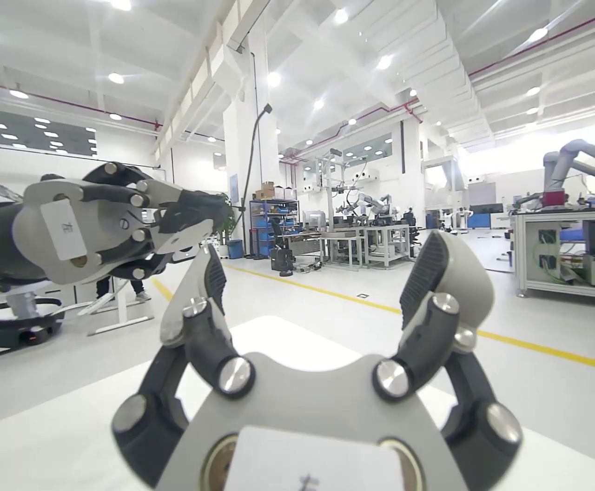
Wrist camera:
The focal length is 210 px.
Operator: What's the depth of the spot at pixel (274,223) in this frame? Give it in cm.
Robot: The spot at pixel (274,223) sits about 494.9 cm away.
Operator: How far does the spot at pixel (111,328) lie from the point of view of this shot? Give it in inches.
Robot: Estimated at 81.3 in.
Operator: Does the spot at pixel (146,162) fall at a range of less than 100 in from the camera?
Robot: no
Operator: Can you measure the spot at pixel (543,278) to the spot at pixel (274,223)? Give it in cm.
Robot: About 442.0 cm apart.
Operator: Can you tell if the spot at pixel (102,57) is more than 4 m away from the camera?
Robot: yes
